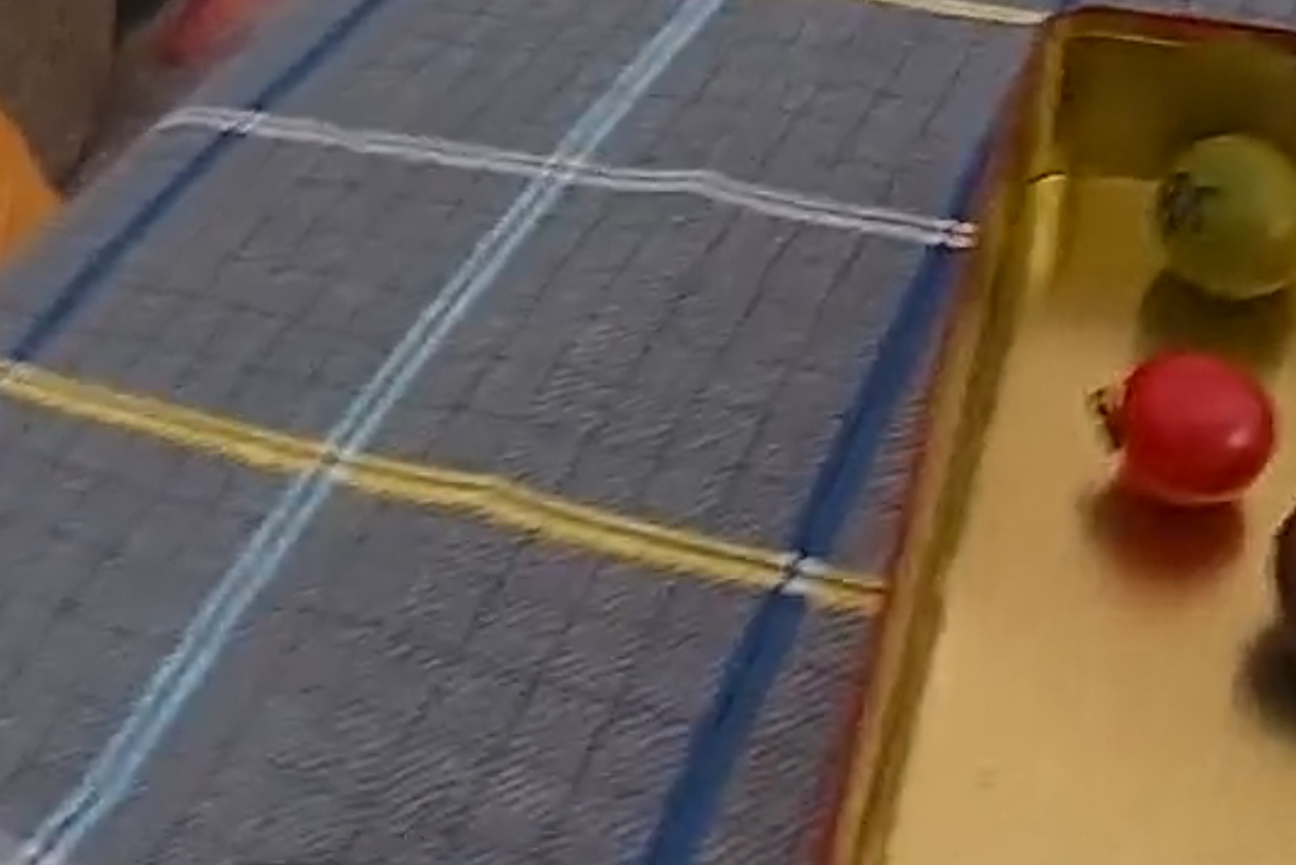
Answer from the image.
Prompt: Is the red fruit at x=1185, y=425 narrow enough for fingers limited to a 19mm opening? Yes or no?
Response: No

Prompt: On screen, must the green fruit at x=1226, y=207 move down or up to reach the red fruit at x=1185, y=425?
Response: Down

